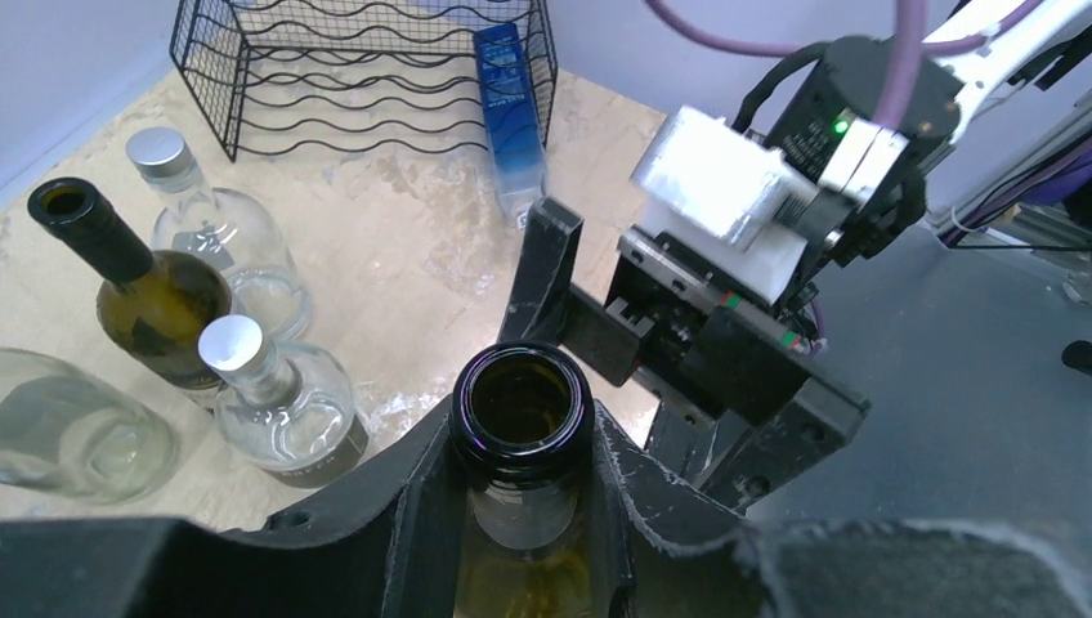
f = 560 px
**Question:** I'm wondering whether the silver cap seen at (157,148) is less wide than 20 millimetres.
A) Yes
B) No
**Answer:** B)

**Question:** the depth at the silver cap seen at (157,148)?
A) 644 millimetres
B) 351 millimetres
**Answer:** B)

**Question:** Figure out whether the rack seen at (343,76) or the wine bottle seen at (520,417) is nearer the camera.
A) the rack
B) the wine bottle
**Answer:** B)

